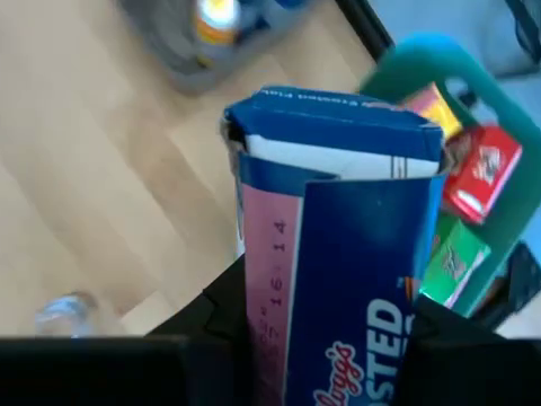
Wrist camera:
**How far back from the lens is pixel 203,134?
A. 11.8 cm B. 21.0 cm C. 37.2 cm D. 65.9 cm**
C.

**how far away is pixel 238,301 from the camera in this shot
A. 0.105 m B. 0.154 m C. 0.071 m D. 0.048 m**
C.

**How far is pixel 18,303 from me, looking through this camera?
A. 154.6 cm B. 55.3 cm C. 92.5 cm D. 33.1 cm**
D.

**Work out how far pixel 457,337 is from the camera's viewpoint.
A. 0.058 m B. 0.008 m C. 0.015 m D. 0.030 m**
A.

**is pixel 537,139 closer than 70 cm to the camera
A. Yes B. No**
A.

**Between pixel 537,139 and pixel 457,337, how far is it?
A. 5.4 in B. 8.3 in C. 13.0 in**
C.

